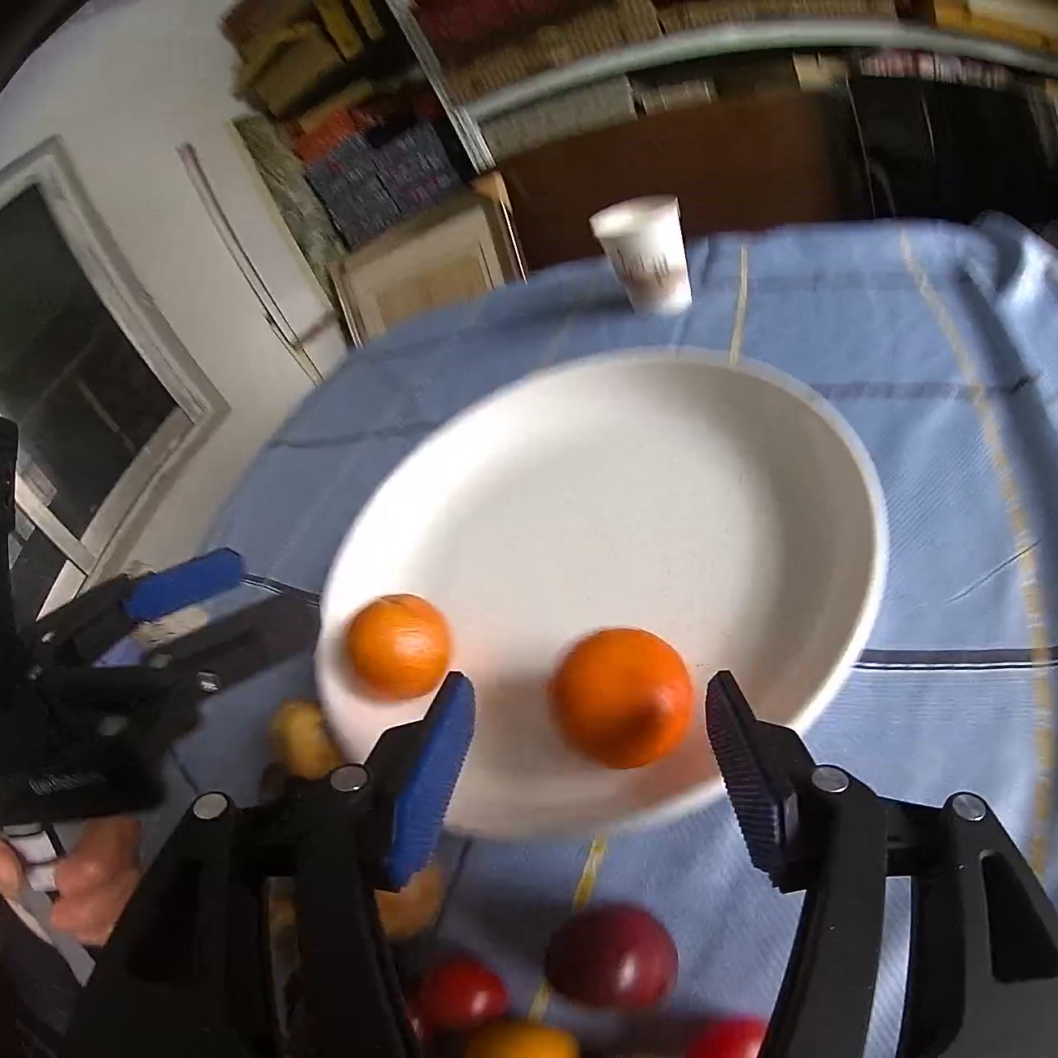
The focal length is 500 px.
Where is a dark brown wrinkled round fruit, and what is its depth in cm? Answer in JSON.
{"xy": [614, 956], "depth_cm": 10.3}
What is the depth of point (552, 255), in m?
1.12
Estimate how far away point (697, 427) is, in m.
0.26
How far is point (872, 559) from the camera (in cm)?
14.8
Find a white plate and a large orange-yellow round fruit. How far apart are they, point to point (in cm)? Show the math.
White plate: at (686, 497), depth ≈ 23.6 cm
Large orange-yellow round fruit: at (622, 688), depth ≈ 14.0 cm
Gap across the image ≈ 7.5 cm
Depth gap = 23.6 − 14.0 = 9.6 cm
Straight-line distance = √(gap across the image² + depth gap²) = √(7.5² + 9.6²) = 12.2 cm
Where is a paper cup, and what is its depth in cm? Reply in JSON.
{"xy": [640, 237], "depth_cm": 32.7}
